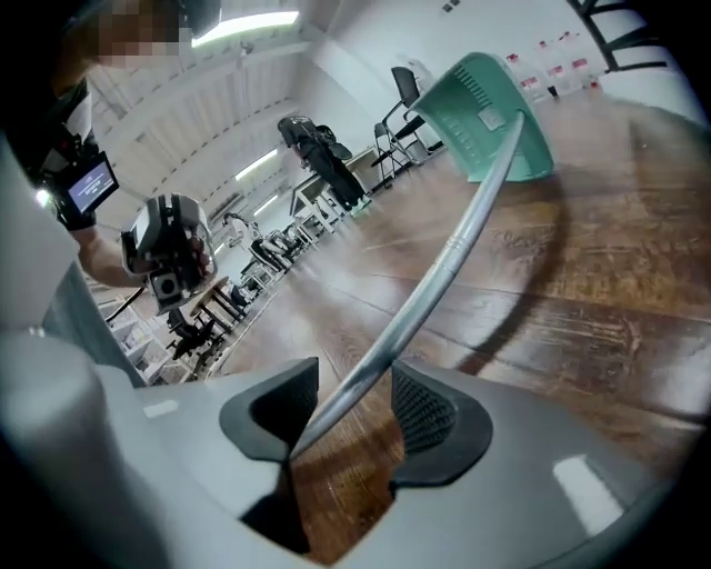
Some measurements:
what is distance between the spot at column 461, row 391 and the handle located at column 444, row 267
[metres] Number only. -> 0.078
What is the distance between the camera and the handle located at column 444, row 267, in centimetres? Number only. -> 10.7
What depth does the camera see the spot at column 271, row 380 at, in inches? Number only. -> 2.8
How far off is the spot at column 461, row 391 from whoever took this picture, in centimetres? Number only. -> 5.5
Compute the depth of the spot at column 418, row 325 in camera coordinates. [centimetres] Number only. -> 10.5
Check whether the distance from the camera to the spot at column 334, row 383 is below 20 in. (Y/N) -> Y
